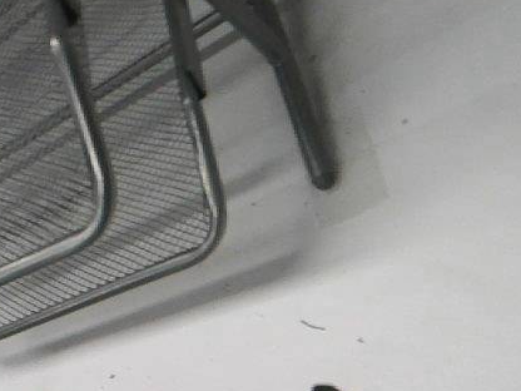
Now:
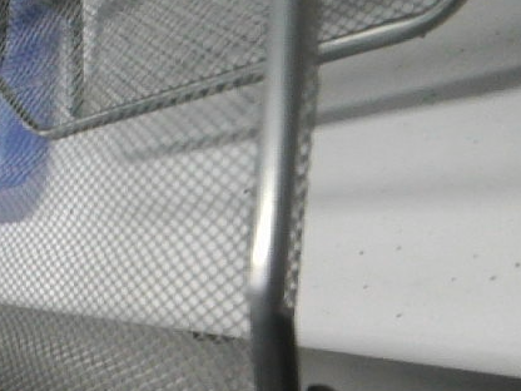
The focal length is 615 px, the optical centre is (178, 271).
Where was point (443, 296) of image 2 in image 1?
out of view
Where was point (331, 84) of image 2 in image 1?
[156, 284]
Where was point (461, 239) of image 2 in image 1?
[273, 389]
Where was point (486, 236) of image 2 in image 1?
[287, 383]
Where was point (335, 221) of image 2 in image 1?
[184, 390]
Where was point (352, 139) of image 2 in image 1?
[181, 324]
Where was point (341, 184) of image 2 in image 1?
[182, 360]
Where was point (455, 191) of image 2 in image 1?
[259, 353]
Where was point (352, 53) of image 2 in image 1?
[158, 277]
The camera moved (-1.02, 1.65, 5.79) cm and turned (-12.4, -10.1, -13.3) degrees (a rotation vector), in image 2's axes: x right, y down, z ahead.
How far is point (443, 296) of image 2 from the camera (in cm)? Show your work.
In image 1: out of view, so can't triangulate
Depth ≈ 19.5 cm
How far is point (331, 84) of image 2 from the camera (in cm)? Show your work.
In image 1: (156, 284)
Lens distortion: small
Corrected for the turn = (156, 284) rotated by (12.4, 10.1, 13.3) degrees = (278, 157)
Shift in y = 157 - 84 = 73 px
Pixels from centre = 157 - 271 = -114 px
Depth = (focal length · move down - pixels from centre · move ahead) / shift = (615 · 1.65 - (-114) · 5.79) / 73 = (1014.75 - (-660.06)) / 73 = 1674.81 / 73 = 22.9 cm
